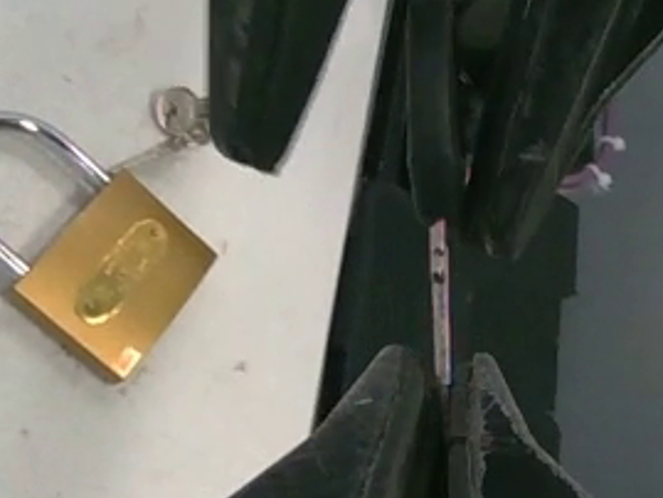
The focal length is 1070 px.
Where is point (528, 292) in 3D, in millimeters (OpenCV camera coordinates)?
(105, 23, 554)

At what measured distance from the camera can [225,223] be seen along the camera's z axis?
0.456 metres

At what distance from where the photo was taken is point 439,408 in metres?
0.137

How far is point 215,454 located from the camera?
41.8 centimetres

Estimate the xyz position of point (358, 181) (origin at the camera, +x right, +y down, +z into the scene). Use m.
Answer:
(0.015, -0.032, 0.512)

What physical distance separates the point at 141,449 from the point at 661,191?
0.399 m

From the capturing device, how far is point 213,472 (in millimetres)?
415

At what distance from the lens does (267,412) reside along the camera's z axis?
43.9 cm

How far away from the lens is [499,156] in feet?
0.422

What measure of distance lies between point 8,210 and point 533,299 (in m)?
0.273

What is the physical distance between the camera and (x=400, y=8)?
569 millimetres

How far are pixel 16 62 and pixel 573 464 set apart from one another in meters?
0.322

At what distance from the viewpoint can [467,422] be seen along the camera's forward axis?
0.113 m

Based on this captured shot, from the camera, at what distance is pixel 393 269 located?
50.1cm

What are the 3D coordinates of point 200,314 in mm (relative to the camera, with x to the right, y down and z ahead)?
(-50, 26, 435)
